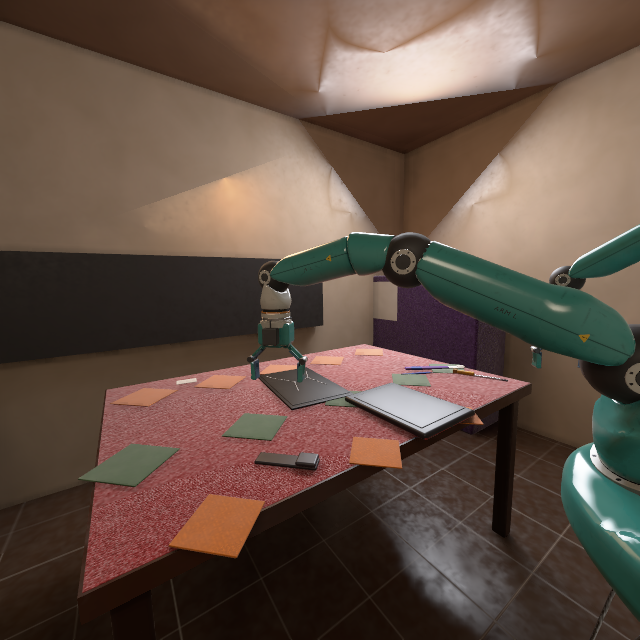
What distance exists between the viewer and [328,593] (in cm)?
111.9

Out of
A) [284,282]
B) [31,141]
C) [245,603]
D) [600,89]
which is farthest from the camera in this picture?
[600,89]

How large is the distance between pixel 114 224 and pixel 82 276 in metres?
0.359

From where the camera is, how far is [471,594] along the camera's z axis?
3.627 feet

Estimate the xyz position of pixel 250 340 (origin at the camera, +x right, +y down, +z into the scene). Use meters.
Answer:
(-0.534, 0.157, 2.274)

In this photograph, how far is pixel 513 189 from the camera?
2.225 m

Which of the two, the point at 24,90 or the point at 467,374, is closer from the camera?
the point at 467,374

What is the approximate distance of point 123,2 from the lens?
1.339 m

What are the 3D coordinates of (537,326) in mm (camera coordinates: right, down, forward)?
(300, 9, 409)

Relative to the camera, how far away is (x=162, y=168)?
1.845 m

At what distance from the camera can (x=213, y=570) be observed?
47.98 inches

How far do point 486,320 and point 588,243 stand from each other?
2.120 m

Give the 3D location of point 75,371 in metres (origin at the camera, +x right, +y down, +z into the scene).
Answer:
(-1.403, 0.296, 1.700)

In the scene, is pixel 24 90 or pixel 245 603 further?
pixel 24 90

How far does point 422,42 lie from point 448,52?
188 mm

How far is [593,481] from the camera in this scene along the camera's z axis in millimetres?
422

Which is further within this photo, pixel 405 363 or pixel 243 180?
pixel 243 180

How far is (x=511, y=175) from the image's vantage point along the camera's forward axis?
7.310ft

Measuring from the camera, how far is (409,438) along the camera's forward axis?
0.844 metres

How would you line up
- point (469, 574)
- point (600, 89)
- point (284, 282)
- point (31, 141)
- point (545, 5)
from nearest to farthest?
point (284, 282) < point (469, 574) < point (545, 5) < point (31, 141) < point (600, 89)

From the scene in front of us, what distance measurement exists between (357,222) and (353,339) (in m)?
1.100

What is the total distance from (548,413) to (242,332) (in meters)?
2.307

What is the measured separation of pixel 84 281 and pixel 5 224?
1.384 ft
